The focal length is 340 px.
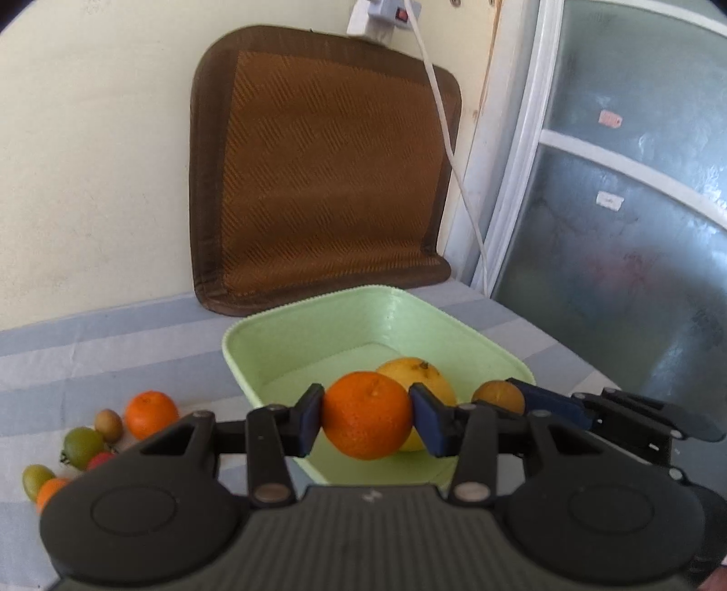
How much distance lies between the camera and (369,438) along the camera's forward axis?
0.127 meters

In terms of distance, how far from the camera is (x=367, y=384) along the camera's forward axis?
138 mm

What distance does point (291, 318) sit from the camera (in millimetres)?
260

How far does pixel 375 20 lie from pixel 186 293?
0.393m

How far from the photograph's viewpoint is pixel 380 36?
0.978 ft

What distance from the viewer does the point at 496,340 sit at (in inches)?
14.42

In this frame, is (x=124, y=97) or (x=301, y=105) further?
(x=301, y=105)

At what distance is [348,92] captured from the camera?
0.331 m

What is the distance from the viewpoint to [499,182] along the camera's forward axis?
50.4cm

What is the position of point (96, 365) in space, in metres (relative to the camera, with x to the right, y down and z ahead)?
(-0.249, 0.047, 0.228)

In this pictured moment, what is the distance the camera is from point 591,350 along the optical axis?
45.0 centimetres

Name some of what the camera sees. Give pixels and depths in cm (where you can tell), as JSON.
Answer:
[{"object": "large yellow citrus", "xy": [416, 371], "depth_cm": 20.2}, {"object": "little tan fruit", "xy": [108, 424], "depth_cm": 16.5}, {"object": "pale green tub", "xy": [318, 337], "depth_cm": 28.3}, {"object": "white cord", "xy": [448, 150]}, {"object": "brown woven mat", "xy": [323, 168], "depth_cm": 37.6}, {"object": "table", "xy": [114, 346], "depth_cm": 25.7}]

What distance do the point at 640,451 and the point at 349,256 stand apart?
1.354 ft

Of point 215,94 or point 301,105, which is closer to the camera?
point 215,94

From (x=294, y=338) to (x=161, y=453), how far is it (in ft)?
0.641

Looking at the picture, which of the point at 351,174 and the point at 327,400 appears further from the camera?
the point at 351,174

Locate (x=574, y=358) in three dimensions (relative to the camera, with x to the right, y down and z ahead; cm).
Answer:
(24.7, 5.6, 35.8)

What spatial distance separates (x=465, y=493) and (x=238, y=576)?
44 mm
